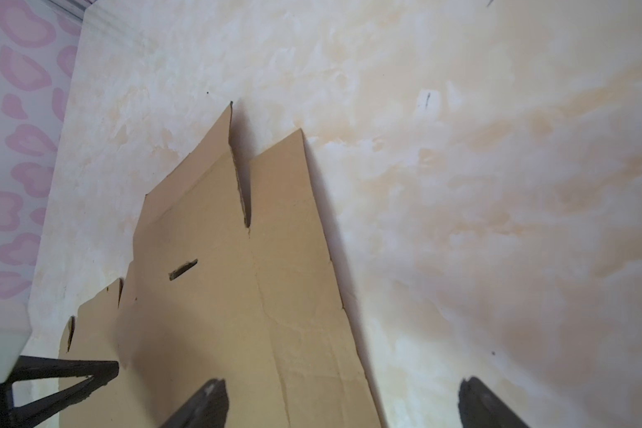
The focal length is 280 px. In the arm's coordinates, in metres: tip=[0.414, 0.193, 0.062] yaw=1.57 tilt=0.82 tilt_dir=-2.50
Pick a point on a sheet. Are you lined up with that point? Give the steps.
Sheet: at (225, 308)
Going straight down, the gripper lands at: (393, 360)
Error right in the picture ≈ -0.120 m
Error up in the picture ≈ 0.019 m
Picture right, in the arm's axes = (cos(yaw), sin(yaw)) = (cos(1.57), sin(1.57)) = (0.001, 1.000)
Picture up, in the arm's axes = (-sin(yaw), cos(yaw)) = (-1.000, 0.001)
Move = error right × picture right + error up × picture up = -0.120 × (0.001, 1.000) + 0.019 × (-1.000, 0.001) = (-0.019, -0.120) m
New position = tip + move = (0.414, 0.193) + (-0.019, -0.120) = (0.395, 0.073) m
Length of the move = √((-0.019)² + (-0.120)²) = 0.121 m
Lined up (within 0.02 m)? 0.121 ≥ 0.02, so no
